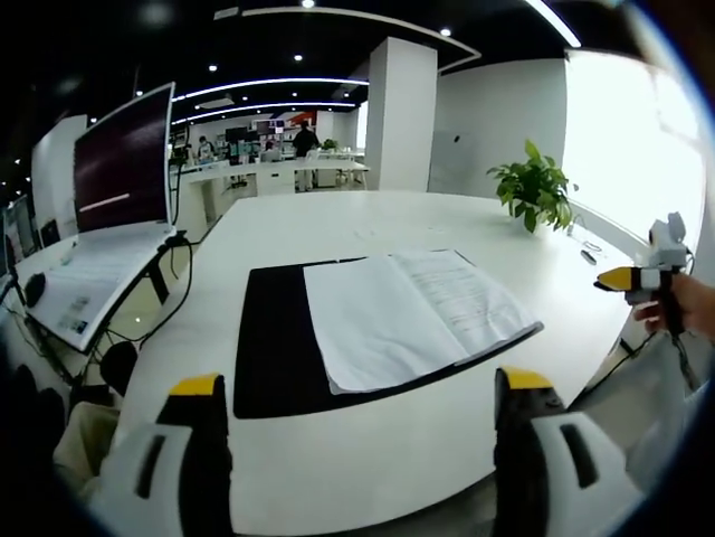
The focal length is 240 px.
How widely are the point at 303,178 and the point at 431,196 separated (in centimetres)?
383.1

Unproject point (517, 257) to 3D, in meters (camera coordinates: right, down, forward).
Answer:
(0.464, -0.030, 0.579)

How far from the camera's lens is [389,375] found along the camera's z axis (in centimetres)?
25.9

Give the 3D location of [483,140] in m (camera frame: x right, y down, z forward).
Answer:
(1.654, -1.712, 2.507)

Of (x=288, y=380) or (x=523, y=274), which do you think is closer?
(x=288, y=380)

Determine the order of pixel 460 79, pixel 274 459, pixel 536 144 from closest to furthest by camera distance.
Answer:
pixel 274 459, pixel 536 144, pixel 460 79

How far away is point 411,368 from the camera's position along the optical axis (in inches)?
10.43

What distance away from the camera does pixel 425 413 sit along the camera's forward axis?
0.22 metres

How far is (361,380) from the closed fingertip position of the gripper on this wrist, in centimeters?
15.4

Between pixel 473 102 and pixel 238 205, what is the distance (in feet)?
11.30

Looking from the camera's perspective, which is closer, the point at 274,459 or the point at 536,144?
the point at 274,459

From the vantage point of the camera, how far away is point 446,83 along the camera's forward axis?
2.88 metres

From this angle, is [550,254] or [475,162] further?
[475,162]

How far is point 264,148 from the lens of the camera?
160.85 inches

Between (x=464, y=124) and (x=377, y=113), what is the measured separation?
1.33 m

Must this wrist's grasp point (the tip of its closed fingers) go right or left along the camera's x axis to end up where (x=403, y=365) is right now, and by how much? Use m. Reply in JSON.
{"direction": "right", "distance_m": 0.051}

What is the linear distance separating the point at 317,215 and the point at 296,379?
24.04 inches

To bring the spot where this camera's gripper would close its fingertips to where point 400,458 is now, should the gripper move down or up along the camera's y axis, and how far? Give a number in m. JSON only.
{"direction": "down", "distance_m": 0.125}

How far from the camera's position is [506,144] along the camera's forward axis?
219.5 cm

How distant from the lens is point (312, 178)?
4579 millimetres

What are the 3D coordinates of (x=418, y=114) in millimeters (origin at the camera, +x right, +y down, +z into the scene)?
(753, -1974, 2503)

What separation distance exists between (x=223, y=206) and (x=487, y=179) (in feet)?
12.65

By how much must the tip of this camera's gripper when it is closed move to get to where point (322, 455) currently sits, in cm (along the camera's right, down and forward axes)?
(-4.0, 12.2, 5.5)

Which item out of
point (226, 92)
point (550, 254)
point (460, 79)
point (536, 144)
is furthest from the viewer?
point (226, 92)

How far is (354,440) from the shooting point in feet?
0.62

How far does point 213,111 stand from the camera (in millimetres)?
4384

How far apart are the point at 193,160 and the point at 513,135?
627.8 cm
